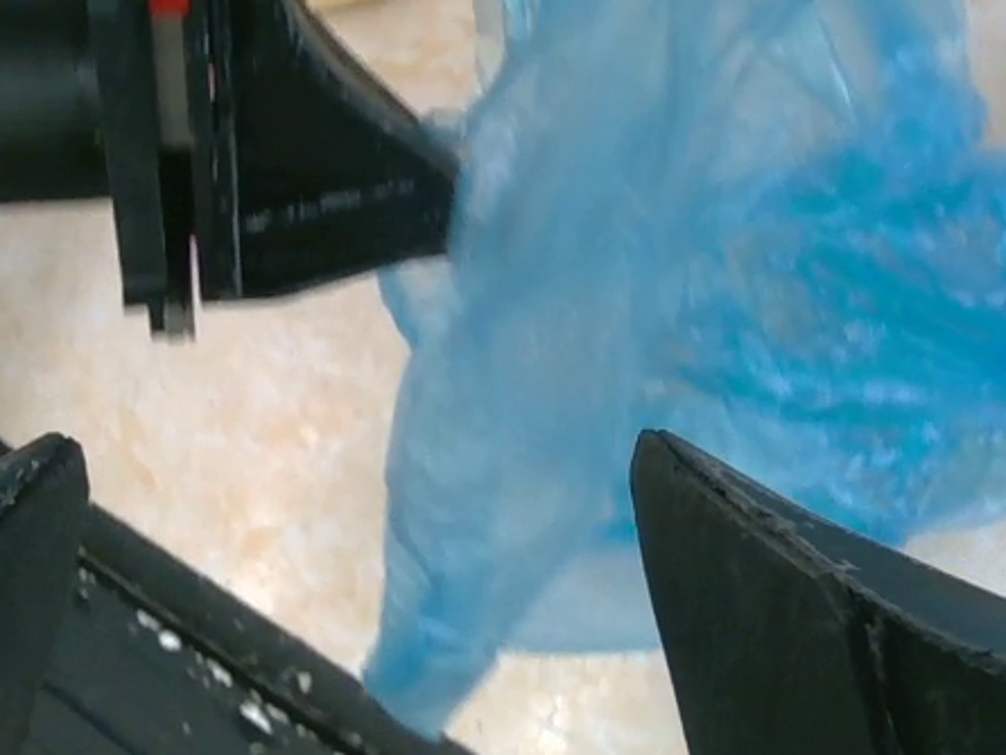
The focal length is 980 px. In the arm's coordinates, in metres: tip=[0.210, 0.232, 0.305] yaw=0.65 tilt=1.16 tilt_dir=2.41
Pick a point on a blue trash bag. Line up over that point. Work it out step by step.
Blue trash bag: pixel (918, 335)
Going straight down, the gripper lands at: (646, 521)
Error right in the image ≈ 0.104 m
Error up in the image ≈ 0.057 m
Image right, in the arm's axes = (cos(yaw), sin(yaw)) = (cos(0.65), sin(0.65)) = (0.796, 0.605)
Image up, in the arm's axes = (-sin(yaw), cos(yaw)) = (-0.605, 0.796)
Move = error right × image right + error up × image up = 0.104 × (0.796, 0.605) + 0.057 × (-0.605, 0.796) = (0.048, 0.108) m
New position = tip + move = (0.210, 0.232) + (0.048, 0.108) = (0.258, 0.340) m
Length of the move = √(0.048² + 0.108²) = 0.118 m
Lined up before the move (within 0.02 m)? 0.118 ≥ 0.02, so no
